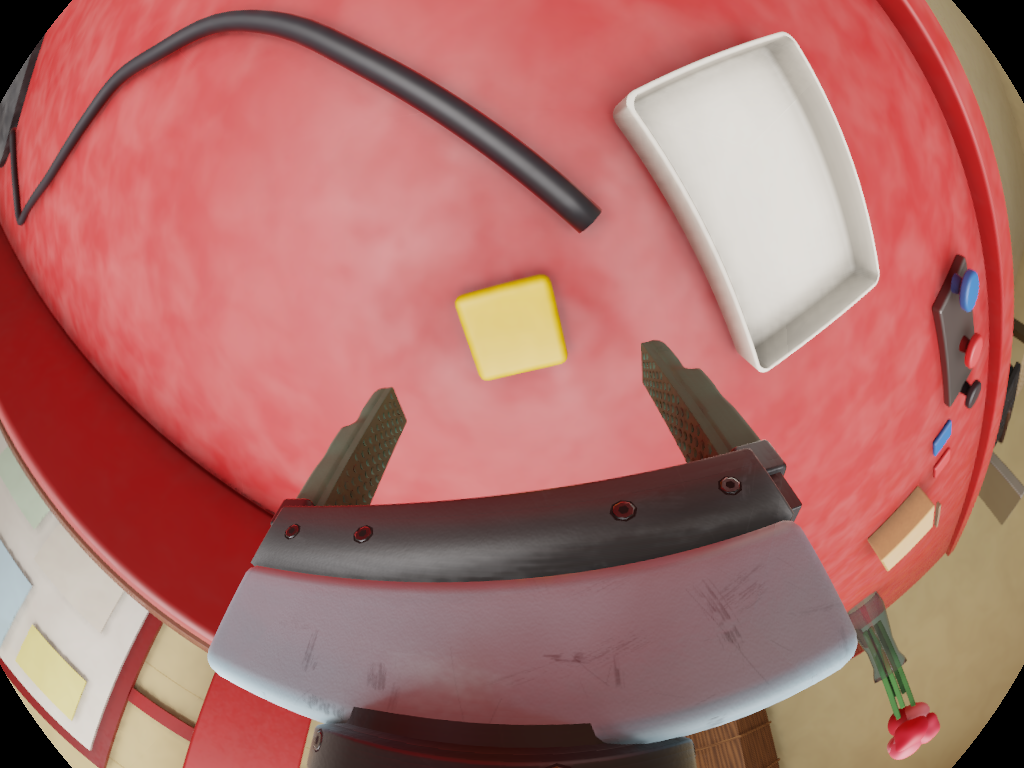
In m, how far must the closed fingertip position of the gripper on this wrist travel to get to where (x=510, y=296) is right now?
0.04

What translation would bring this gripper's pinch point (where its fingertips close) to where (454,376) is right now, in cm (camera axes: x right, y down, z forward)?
(-3.5, -0.4, 4.8)

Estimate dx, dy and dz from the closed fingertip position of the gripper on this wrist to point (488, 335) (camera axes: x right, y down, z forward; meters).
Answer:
(-0.014, -0.025, 0.025)

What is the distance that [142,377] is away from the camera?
208 millimetres

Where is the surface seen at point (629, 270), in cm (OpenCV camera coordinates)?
(6.1, -5.8, 16.8)

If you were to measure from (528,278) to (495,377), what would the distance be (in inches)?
2.21

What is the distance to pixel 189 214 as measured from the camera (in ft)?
0.48

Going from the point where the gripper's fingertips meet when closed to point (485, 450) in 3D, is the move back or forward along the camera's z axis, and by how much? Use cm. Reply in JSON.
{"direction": "forward", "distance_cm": 7.4}

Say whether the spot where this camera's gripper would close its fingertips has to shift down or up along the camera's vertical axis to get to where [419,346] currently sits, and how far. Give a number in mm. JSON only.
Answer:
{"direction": "up", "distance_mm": 21}

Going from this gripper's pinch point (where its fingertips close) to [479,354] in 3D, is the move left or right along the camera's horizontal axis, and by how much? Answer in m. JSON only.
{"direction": "left", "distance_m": 0.019}

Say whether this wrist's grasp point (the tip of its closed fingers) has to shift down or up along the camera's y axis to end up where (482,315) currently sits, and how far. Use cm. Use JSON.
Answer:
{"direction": "up", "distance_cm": 3.4}

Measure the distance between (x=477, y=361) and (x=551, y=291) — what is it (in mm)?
53

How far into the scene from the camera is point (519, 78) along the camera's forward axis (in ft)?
0.40

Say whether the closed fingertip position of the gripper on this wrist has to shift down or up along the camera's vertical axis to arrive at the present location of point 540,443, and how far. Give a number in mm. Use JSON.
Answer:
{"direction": "down", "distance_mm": 38}

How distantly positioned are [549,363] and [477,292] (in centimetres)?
5.3

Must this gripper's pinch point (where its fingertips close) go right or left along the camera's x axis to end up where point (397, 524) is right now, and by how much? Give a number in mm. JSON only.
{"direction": "left", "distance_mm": 25}

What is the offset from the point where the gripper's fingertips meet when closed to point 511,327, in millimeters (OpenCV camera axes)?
(-2, -28, 22)

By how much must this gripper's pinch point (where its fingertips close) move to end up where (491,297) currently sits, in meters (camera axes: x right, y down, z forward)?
(-0.012, -0.042, 0.015)

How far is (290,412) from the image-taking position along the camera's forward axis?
21.8 cm

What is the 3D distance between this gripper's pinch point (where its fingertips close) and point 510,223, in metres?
0.08
